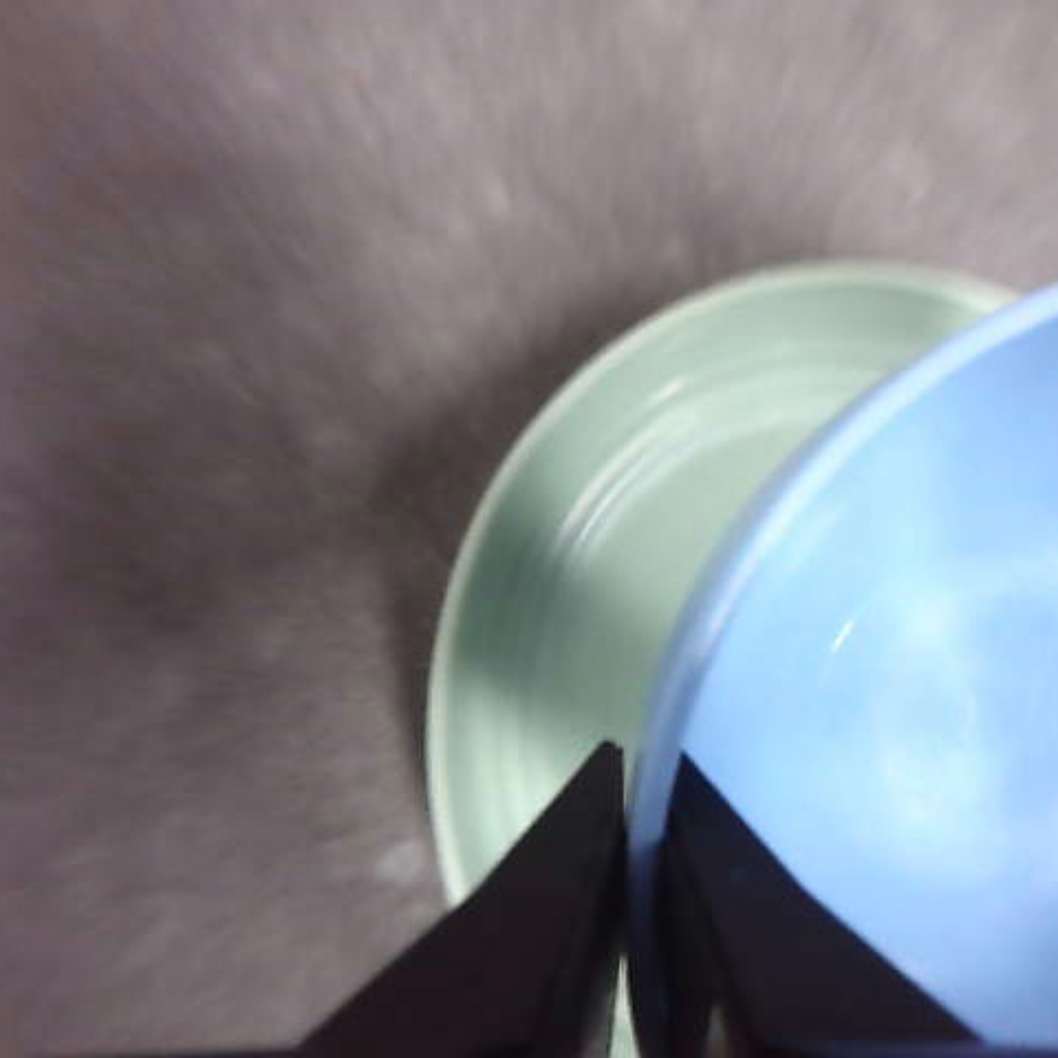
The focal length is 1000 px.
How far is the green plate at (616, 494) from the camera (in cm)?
21.5
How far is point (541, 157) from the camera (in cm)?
23.9
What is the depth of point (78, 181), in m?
0.211
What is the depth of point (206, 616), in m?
0.202
